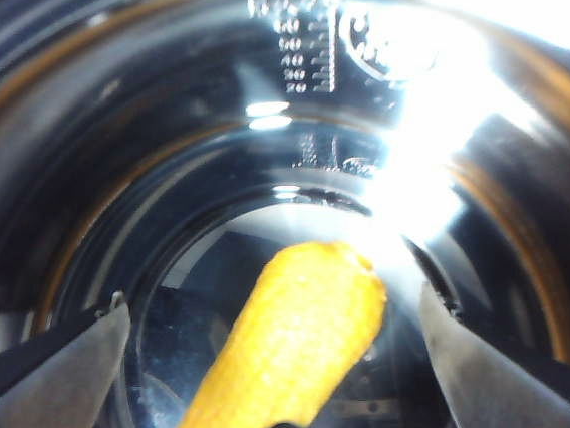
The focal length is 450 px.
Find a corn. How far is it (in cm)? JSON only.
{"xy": [308, 321], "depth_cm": 13.1}
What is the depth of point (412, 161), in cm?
15.5
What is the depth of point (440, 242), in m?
0.167
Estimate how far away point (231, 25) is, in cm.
12.2
